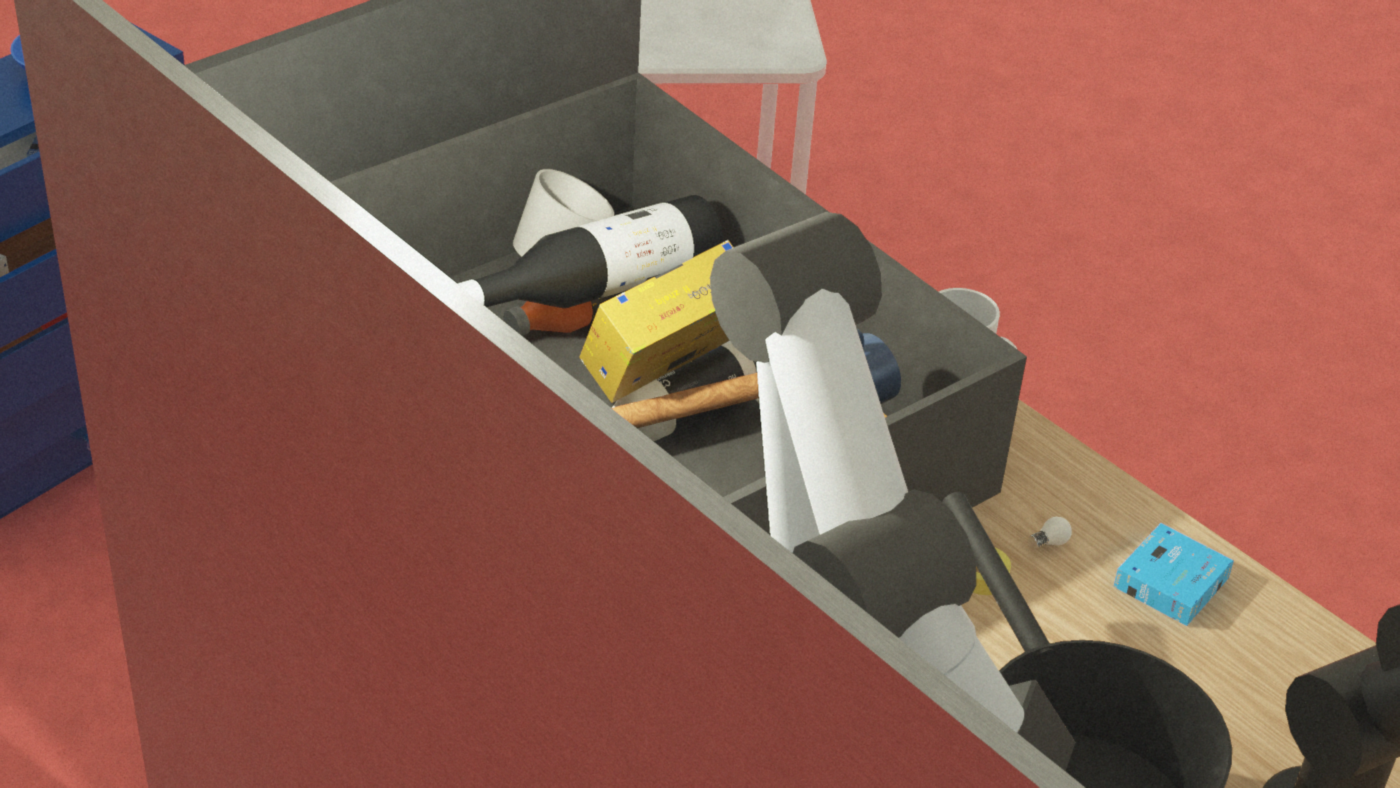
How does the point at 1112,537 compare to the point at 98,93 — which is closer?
the point at 98,93

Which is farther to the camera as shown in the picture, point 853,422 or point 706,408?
point 706,408

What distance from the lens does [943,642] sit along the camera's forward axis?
140.7 cm

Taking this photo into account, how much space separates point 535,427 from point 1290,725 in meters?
0.66

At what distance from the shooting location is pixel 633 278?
214.3 cm

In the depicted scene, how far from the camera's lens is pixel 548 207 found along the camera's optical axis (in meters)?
2.17

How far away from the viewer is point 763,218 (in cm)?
221.0

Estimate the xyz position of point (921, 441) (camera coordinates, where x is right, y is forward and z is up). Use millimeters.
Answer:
(201, 1928, -43)

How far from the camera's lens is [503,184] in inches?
89.15

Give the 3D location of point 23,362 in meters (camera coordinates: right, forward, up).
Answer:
(-0.946, 2.969, 0.044)

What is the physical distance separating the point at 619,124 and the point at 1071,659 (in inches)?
33.72

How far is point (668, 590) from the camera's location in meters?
1.42

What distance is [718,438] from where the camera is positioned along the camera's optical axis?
210.8 centimetres

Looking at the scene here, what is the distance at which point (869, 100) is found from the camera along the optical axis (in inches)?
168.32

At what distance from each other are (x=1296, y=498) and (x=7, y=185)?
2018 millimetres

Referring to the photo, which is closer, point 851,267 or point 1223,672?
point 851,267

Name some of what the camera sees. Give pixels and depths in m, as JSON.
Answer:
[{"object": "bulb", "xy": [1051, 533], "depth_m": 2.001}, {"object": "box", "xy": [654, 327], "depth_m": 1.980}]

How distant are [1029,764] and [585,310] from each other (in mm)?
1078
